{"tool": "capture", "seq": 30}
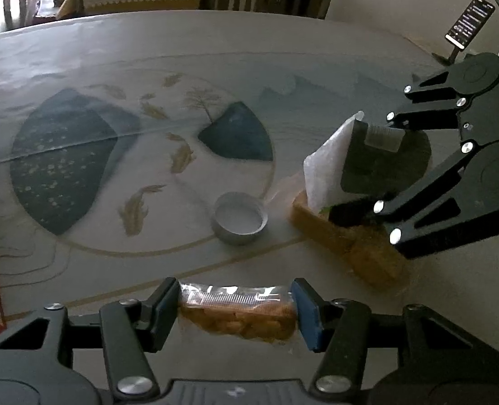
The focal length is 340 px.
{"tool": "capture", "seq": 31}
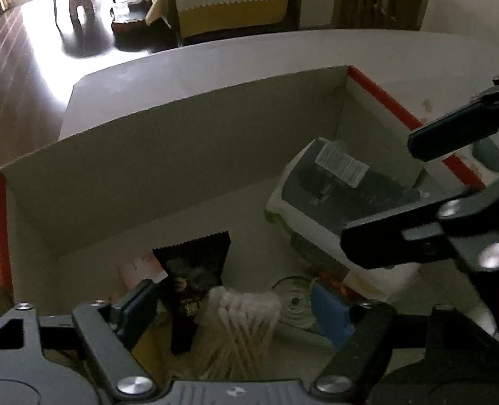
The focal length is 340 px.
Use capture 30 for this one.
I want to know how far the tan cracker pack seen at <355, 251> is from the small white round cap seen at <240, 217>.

8.8 centimeters

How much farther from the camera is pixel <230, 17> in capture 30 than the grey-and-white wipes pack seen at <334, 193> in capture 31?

31.4 centimeters

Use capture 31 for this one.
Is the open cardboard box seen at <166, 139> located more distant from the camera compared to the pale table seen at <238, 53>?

No

